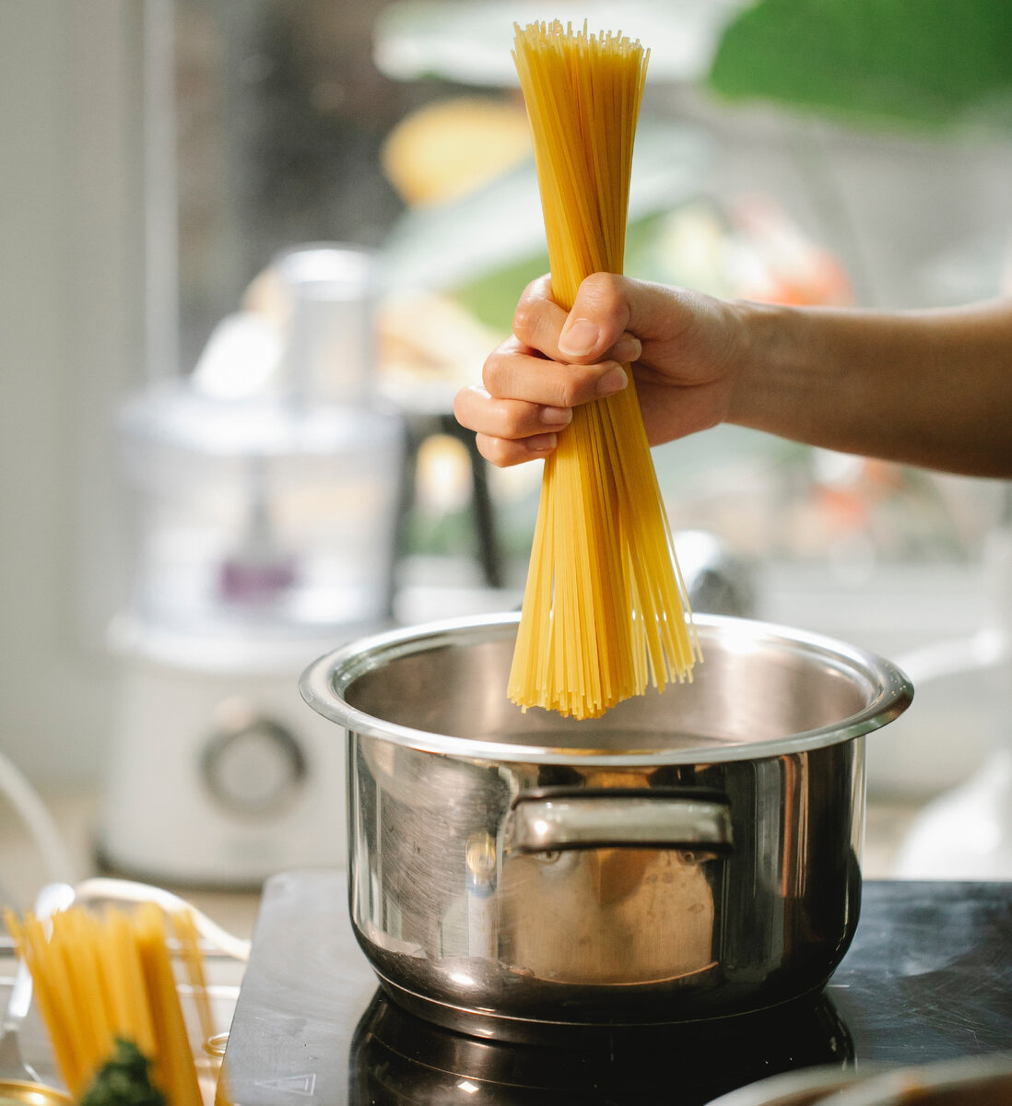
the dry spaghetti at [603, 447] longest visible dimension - 10.0 inches
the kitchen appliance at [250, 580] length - 17.9 inches
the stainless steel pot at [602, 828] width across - 6.7 inches
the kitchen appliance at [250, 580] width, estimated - 7.1 inches
